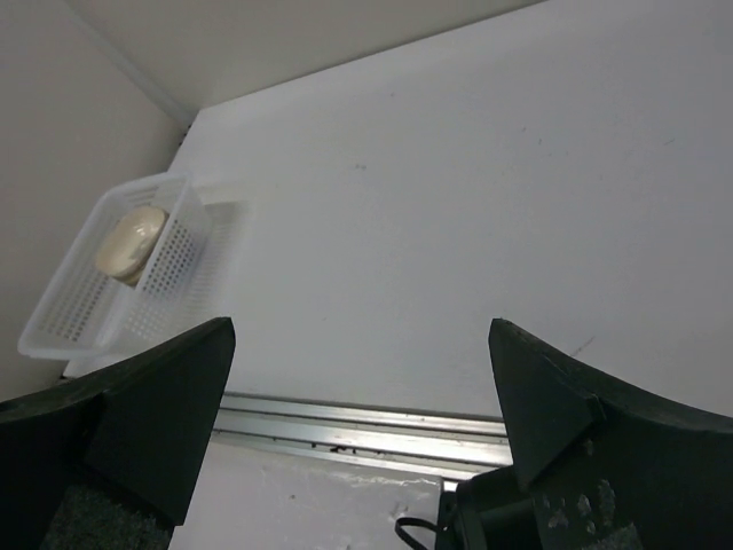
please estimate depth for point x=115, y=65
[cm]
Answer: 101.9 cm.
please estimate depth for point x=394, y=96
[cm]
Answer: 80.0 cm.
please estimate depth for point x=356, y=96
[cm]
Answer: 85.2 cm.
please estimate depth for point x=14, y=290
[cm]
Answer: 81.2 cm.
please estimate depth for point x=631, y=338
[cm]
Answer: 43.5 cm.
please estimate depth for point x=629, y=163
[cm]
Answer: 53.0 cm.
